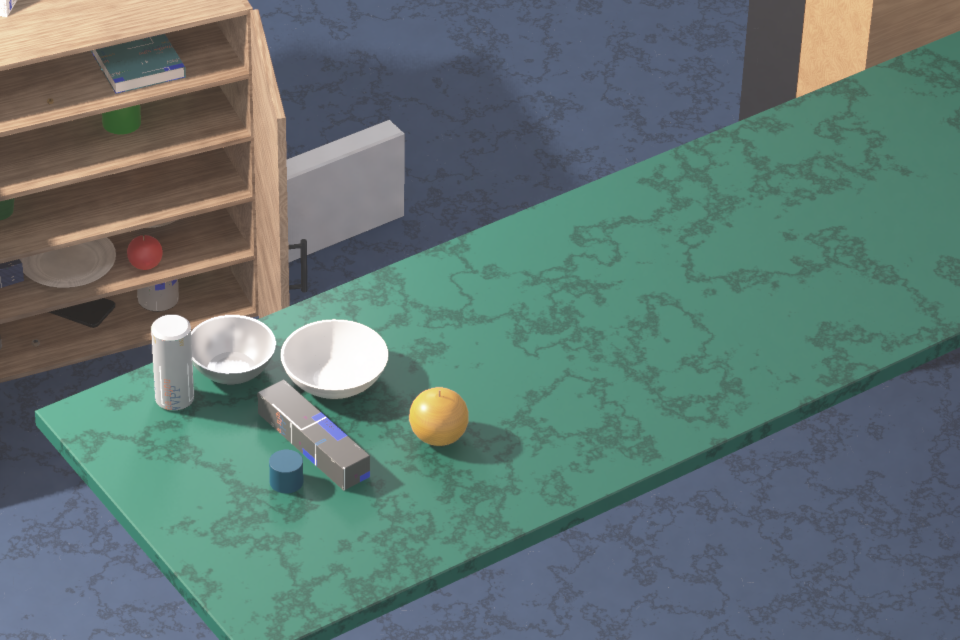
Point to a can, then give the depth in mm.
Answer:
(172, 362), 4585 mm

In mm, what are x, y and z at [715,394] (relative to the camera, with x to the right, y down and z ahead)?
(325, 103, 4697)

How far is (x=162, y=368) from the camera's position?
459.6 centimetres

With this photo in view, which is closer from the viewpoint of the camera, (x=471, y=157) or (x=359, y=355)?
(x=359, y=355)

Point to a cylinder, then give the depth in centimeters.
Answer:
[286,471], 450.3 centimeters

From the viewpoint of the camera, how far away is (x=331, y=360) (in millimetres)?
4726

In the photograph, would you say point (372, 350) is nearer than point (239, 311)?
Yes

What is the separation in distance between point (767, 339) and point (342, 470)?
2.204ft

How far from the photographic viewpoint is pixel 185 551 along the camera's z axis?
4.439 meters

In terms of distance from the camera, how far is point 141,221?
5898 mm

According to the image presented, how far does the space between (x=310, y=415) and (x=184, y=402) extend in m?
0.183

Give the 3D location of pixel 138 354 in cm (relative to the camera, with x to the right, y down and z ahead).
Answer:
(-60.8, 6.1, 605.0)

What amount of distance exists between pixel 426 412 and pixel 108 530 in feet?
4.245

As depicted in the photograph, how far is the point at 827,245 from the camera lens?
495.1 centimetres

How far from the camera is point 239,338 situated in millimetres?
4737

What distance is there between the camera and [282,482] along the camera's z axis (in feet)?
14.809

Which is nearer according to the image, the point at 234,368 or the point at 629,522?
the point at 234,368

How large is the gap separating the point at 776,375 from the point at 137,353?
5.485 ft

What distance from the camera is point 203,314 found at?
6123 mm
